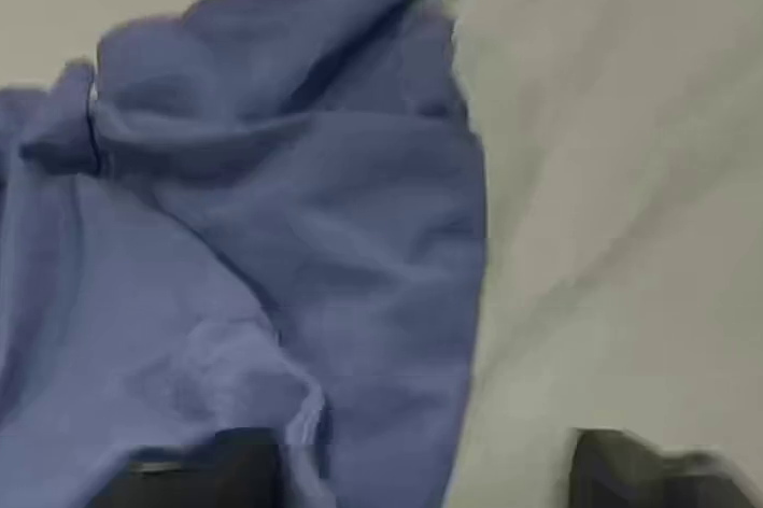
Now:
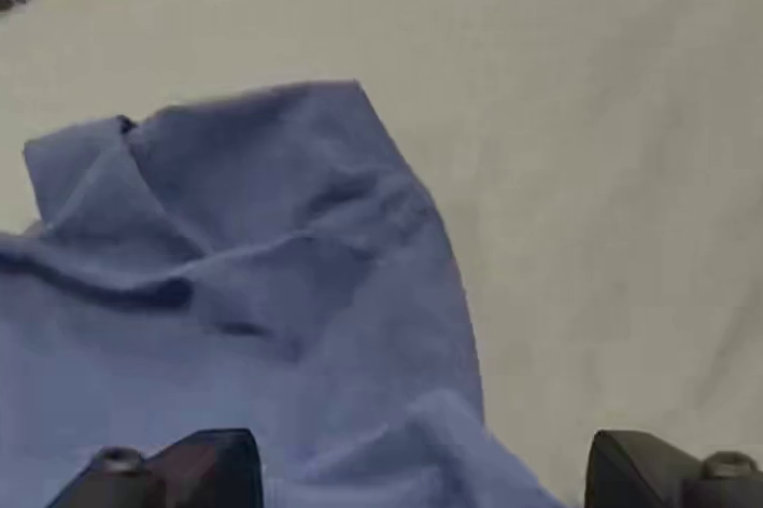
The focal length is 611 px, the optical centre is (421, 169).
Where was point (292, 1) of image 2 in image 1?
out of view
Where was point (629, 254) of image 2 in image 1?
[576, 127]
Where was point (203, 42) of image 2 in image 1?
out of view
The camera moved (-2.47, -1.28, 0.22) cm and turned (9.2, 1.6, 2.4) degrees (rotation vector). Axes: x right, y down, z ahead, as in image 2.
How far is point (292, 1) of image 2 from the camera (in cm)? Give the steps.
Same point in image 1: out of view, so can't triangulate
Depth ≈ 47.8 cm
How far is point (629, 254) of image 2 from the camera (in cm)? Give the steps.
Same point in image 1: (576, 127)
Lens distortion: too large to triangulate
Depth ≈ 20.3 cm
